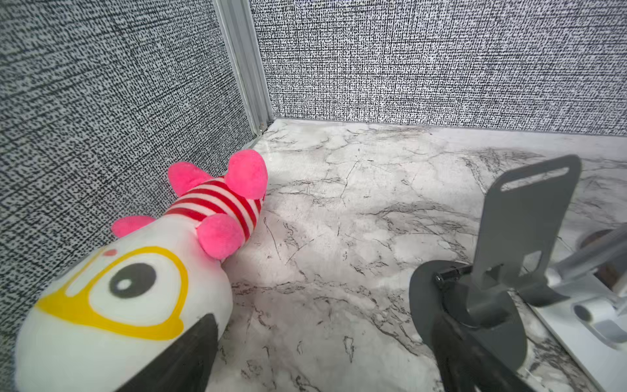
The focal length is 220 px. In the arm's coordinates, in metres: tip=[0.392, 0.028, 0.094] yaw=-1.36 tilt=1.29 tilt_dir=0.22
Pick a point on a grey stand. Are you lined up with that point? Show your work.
Grey stand: at (522, 217)
Spot straight below the gripper: (329, 377)
Gap right in the picture ~ 0.104 m
Gap up in the picture ~ 0.041 m
Picture right, in the arm's axes = (cos(yaw), sin(yaw)) = (cos(-1.36), sin(-1.36)) = (0.209, -0.978)
Picture up, in the arm's axes = (-sin(yaw), cos(yaw)) = (0.978, 0.209)
Move = gap right * picture right + gap up * picture up = 0.104 * (0.209, -0.978) + 0.041 * (0.978, 0.209) = (0.062, -0.093) m
New position = tip + move = (0.392, 0.028) + (0.062, -0.093) = (0.454, -0.065) m
Length of the move = sqrt(0.062**2 + (-0.093)**2) = 0.112 m
Lined up (within 0.02 m)? 0.112 >= 0.02, so no
